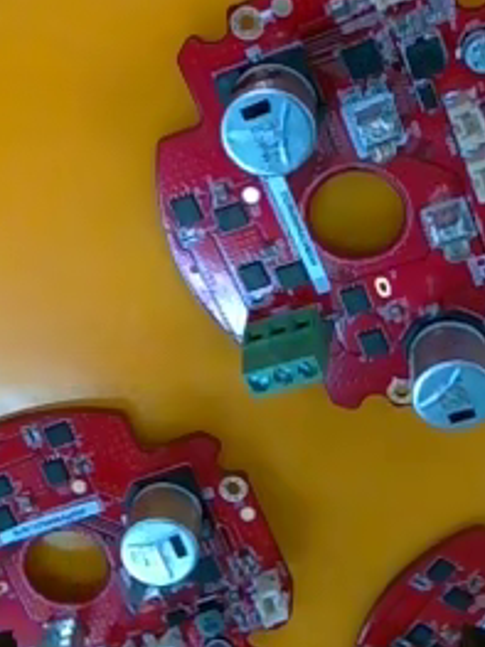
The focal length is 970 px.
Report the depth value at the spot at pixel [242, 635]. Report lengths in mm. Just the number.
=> 229
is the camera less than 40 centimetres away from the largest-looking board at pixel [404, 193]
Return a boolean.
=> True
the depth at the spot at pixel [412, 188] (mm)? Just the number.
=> 179
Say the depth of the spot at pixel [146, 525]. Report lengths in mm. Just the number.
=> 201
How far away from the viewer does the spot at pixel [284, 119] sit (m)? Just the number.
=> 0.157
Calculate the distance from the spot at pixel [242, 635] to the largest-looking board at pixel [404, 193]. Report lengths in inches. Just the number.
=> 4.4
